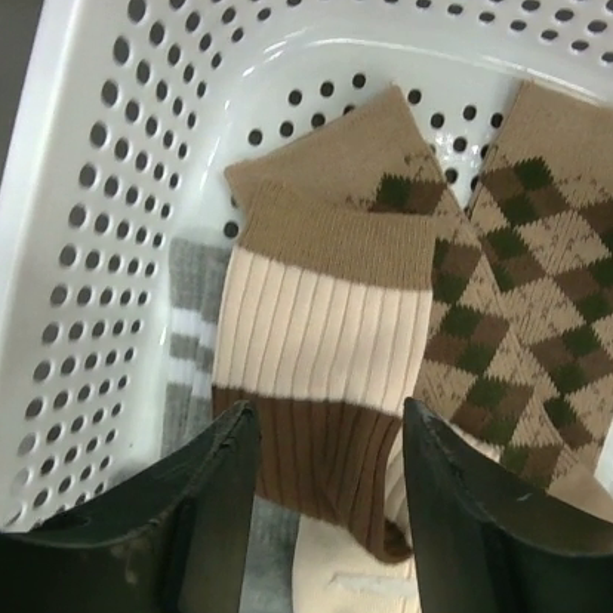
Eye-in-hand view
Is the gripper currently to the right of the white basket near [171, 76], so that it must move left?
yep
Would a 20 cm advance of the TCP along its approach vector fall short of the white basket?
nope
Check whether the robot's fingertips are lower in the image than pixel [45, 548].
nope
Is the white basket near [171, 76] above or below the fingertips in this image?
above
